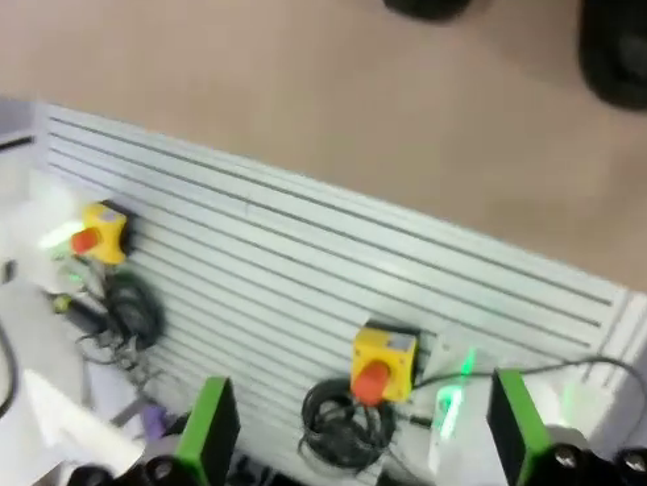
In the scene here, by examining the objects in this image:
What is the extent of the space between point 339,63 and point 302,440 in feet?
1.838

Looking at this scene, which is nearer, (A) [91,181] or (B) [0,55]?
(B) [0,55]

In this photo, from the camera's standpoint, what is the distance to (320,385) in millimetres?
678

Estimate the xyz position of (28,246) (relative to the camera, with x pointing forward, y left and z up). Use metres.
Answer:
(0.708, 0.501, -0.005)

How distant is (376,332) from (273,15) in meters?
0.385

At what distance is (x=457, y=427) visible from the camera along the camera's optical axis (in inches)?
20.09

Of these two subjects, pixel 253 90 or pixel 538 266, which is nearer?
pixel 253 90

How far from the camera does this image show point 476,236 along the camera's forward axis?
0.519 metres

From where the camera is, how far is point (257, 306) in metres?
0.698

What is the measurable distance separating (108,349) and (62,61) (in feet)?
1.957

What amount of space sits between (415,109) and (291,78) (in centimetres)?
11.3

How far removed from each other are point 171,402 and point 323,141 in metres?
0.699

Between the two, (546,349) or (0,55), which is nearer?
(546,349)

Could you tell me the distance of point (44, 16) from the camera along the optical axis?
0.510 metres

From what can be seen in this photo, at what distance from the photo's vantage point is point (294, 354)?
701mm

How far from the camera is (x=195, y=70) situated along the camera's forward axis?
44.0 centimetres

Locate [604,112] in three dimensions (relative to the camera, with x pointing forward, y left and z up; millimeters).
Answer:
(302, -205, 97)

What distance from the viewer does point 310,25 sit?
376 mm

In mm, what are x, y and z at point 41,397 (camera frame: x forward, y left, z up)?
(991, 694, -370)

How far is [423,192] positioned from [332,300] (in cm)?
28.4

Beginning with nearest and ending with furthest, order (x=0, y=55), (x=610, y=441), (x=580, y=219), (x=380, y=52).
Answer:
(x=580, y=219), (x=380, y=52), (x=0, y=55), (x=610, y=441)

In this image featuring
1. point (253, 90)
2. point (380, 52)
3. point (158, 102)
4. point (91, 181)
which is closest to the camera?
point (380, 52)

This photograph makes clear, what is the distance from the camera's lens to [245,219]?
2.127 feet
